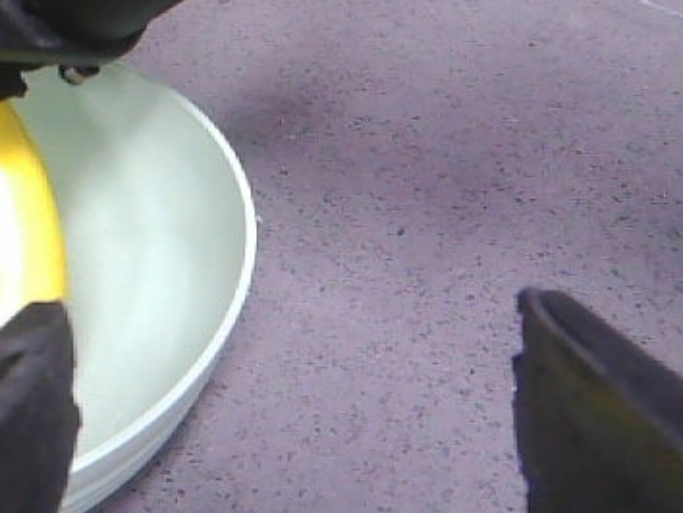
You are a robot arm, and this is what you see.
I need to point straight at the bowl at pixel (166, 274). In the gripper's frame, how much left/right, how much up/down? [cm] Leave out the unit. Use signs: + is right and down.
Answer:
-4.6, 10.7
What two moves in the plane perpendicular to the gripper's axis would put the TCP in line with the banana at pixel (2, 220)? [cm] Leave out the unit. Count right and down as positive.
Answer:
-9.9, 7.3
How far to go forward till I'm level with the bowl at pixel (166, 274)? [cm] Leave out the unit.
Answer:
23.0
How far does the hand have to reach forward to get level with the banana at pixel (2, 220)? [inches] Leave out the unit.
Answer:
8.1
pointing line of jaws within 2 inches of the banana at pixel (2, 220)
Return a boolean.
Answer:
False
